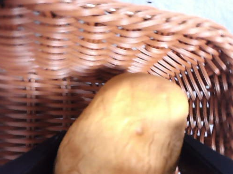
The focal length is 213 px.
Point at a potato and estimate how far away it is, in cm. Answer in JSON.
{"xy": [123, 142], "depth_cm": 9.0}
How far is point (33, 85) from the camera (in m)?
0.153
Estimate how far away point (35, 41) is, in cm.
12.8
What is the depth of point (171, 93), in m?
0.103
